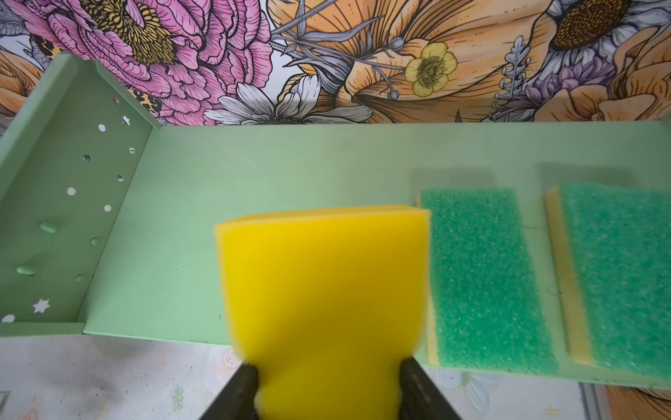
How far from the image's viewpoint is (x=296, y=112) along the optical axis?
0.381 meters

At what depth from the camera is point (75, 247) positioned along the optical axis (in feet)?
0.628

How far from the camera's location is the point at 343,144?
22.7cm

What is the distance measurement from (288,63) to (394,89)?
5.72 inches

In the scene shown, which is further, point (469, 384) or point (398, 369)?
point (469, 384)

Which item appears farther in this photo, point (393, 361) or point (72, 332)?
point (72, 332)

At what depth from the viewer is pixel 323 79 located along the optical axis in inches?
12.76

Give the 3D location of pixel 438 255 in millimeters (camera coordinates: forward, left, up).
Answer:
(163, -76, -22)

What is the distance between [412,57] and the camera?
282mm

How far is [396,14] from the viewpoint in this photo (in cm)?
24.6

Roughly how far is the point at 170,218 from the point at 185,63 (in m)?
0.240

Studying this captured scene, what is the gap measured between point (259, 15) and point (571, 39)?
33.3 centimetres

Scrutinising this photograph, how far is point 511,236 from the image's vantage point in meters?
0.163

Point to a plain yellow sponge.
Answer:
[323, 284]

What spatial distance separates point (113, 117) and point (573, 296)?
0.394 meters

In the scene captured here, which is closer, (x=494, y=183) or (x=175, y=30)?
(x=494, y=183)

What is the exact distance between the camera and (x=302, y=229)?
0.074 m

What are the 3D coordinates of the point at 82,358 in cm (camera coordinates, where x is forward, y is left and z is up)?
(45.0, 47.5, -24.4)
